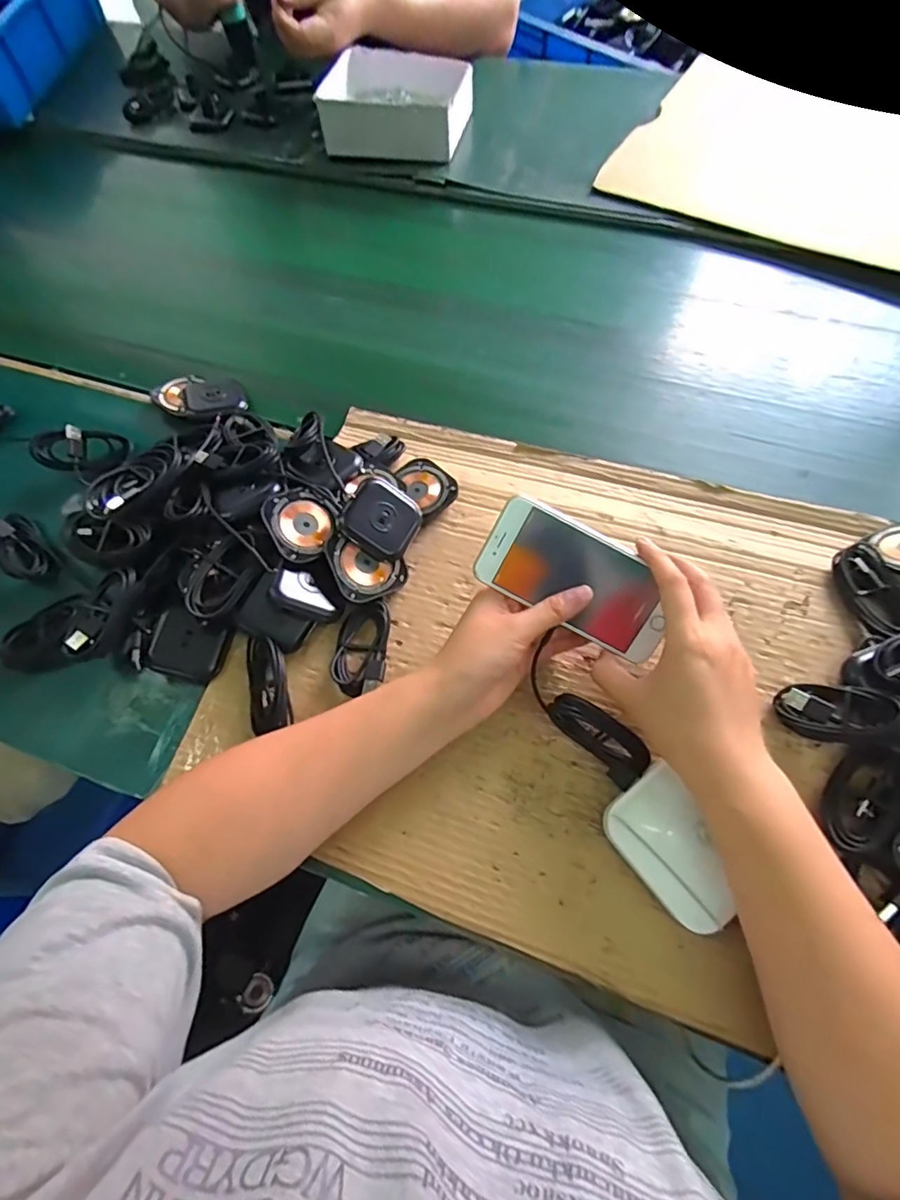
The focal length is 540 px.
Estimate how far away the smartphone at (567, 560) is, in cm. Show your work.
Opposite edges: (490, 531), (664, 626)
Real size across the line of sight ≈ 13.5 cm
Size in pixels = √((664 − 490)² + (626 − 531)²) = 198 px
Depth = focal length × real size ÷ size in pixels = 540 × 13.5 ÷ 198 = 36.8 cm
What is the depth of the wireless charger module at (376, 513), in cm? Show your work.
Opposite edges: (349, 500), (412, 541)
Real size across the line of sight ≈ 6.1 cm
Size in pixels = √((412 − 349)² + (541 − 500)²) = 75 px
Depth = focal length × real size ÷ size in pixels = 540 × 6.1 ÷ 75 = 43.9 cm
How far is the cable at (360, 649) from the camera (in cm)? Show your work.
Opposite edges: (365, 604), (354, 698)
Real size across the line of sight ≈ 7.3 cm
Size in pixels = √((365 − 354)² + (698 − 604)²) = 95 px
Depth = focal length × real size ÷ size in pixels = 540 × 7.3 ÷ 95 = 41.5 cm
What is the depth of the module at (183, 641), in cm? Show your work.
Opposite edges: (152, 630), (223, 663)
Real size across the line of sight ≈ 6.2 cm
Size in pixels = √((223 − 152)² + (663 − 630)²) = 78 px
Depth = focal length × real size ÷ size in pixels = 540 × 6.2 ÷ 78 = 42.9 cm
